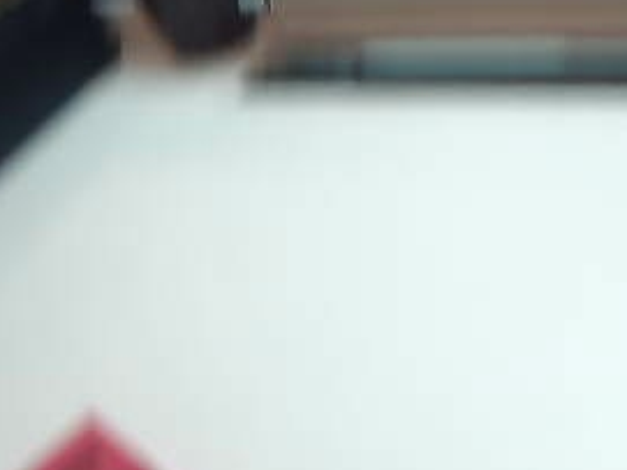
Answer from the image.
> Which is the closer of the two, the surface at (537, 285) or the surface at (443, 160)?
The surface at (537, 285)
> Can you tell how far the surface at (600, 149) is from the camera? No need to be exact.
~0.64m
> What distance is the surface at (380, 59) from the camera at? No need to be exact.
~0.80m
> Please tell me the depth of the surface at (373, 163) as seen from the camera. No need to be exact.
~0.71m
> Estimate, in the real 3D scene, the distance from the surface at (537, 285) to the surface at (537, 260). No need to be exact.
~0.02m
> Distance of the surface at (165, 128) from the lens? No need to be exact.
~0.83m
